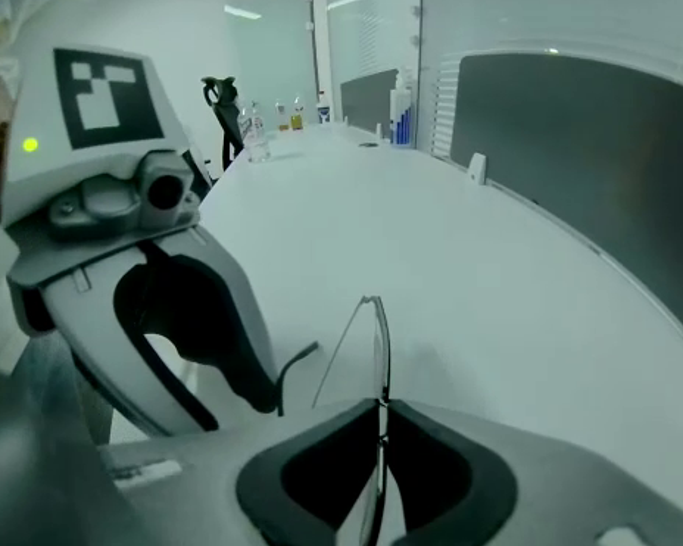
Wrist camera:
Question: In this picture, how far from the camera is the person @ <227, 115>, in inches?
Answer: It's about 35.7 in away.

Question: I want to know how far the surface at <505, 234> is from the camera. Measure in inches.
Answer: 9.5 in.

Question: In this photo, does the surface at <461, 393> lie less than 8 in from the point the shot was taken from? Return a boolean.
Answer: true

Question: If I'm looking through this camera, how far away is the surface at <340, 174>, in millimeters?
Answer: Looks like 463 mm.

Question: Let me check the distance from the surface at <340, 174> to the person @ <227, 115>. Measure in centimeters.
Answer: approx 87.9 cm

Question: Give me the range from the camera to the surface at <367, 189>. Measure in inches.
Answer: I'd estimate 15.1 in.

